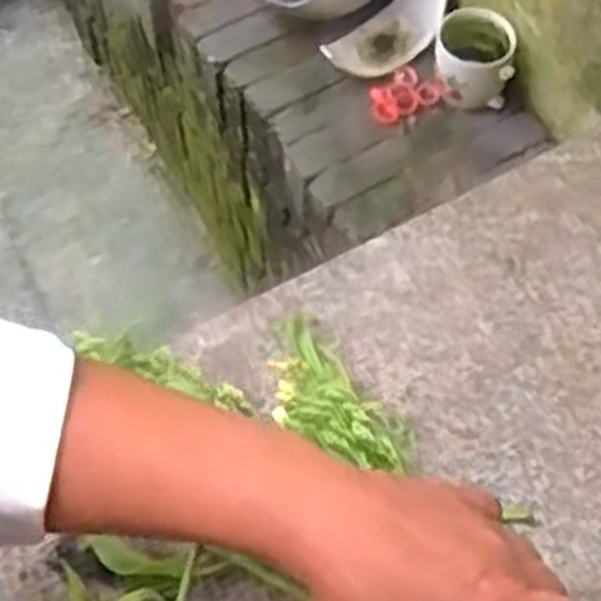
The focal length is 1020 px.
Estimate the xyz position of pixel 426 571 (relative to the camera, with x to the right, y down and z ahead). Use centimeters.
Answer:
(4.7, 9.9, 39.2)

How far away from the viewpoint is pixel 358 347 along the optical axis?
2.046 ft

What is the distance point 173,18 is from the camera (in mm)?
1160

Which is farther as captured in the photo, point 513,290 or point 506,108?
point 506,108

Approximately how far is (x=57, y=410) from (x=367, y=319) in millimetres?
287

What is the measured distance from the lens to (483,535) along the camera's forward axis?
0.417 metres

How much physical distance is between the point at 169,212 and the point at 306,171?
1.868 feet

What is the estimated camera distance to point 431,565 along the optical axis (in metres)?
0.393

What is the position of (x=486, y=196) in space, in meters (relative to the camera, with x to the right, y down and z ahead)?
(0.124, -0.069, 0.679)

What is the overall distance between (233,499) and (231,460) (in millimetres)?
14

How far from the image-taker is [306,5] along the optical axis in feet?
3.365

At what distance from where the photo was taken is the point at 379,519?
390mm

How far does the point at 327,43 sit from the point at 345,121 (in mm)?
89

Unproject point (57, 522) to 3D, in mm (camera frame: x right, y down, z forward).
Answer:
(-88, 79, 387)

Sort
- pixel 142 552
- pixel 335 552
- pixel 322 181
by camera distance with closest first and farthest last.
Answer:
pixel 335 552
pixel 142 552
pixel 322 181

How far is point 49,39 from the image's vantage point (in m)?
1.732

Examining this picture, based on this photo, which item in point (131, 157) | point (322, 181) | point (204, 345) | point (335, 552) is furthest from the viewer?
point (131, 157)

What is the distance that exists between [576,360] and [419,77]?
0.520 metres

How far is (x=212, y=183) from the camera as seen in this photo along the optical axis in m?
1.384

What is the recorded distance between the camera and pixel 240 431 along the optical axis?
39.3cm

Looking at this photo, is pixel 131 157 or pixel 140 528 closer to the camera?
pixel 140 528

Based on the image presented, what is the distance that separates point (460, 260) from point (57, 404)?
13.42 inches

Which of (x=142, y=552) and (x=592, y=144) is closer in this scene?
(x=142, y=552)
